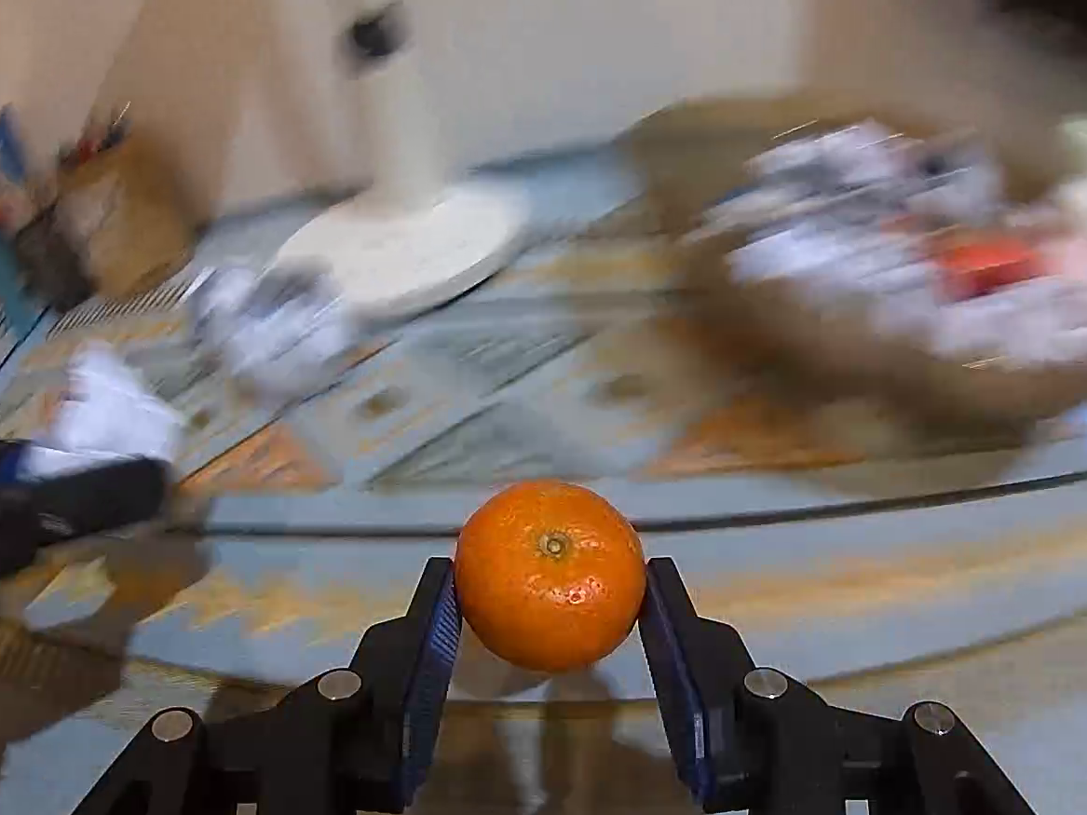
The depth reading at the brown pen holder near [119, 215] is 33.1 cm.
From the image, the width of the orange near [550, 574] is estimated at 3.7 cm.
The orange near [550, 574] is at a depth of 10.0 cm.
